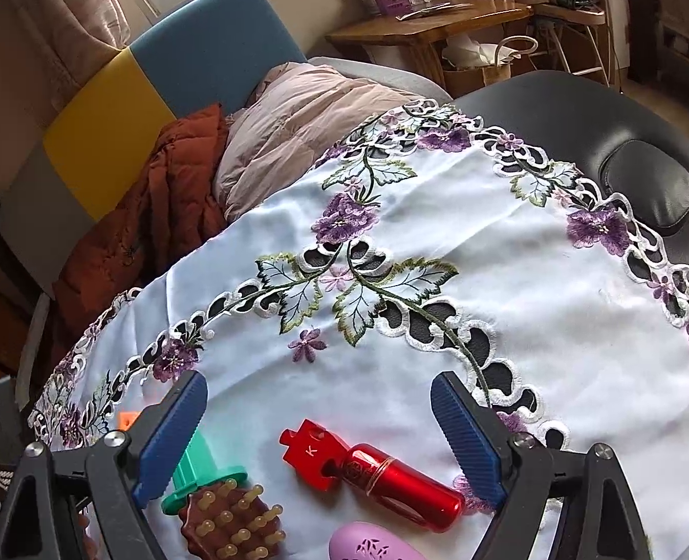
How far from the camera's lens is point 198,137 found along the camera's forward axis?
52.0 centimetres

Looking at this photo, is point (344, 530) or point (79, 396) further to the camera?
point (79, 396)

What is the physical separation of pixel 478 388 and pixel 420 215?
5.81 inches

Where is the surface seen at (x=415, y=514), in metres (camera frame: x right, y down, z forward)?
(0.038, 0.115, 0.121)

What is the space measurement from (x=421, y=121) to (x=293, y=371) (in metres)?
0.313

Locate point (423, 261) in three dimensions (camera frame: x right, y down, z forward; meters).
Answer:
(0.059, -0.014, 0.229)

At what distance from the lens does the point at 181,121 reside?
0.544m

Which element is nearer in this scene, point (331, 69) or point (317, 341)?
point (317, 341)

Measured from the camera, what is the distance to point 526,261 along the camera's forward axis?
19.7 centimetres

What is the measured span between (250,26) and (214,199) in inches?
19.91

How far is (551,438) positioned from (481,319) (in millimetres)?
89

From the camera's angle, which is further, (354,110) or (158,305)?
(354,110)

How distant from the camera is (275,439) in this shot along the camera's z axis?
190mm

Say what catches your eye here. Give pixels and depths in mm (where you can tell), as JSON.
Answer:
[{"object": "brush", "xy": [231, 527], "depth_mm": 125}, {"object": "black padded table", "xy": [648, 184]}]

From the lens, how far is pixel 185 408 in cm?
8.7

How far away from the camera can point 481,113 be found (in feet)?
1.016

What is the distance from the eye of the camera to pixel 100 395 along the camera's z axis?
268 millimetres

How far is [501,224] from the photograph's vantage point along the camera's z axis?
0.220 m
